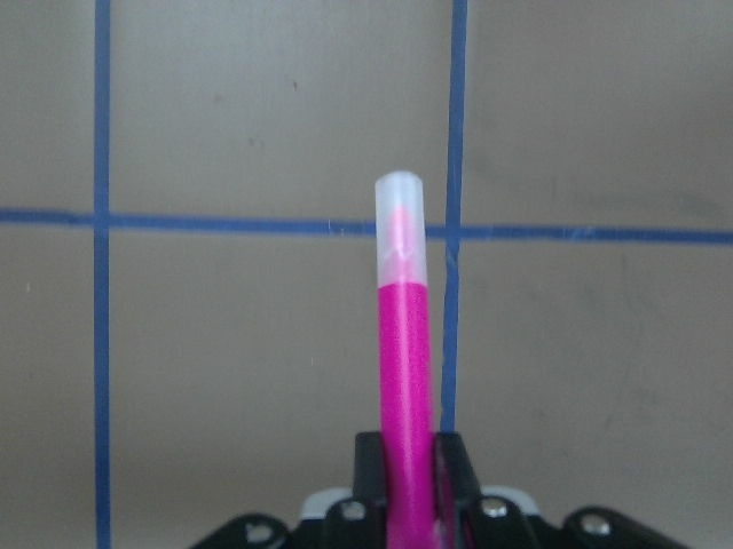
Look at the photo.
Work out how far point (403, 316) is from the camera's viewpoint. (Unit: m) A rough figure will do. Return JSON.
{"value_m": 0.16}
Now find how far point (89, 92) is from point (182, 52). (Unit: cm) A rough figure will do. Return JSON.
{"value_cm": 7}
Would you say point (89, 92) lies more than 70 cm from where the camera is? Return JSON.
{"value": false}
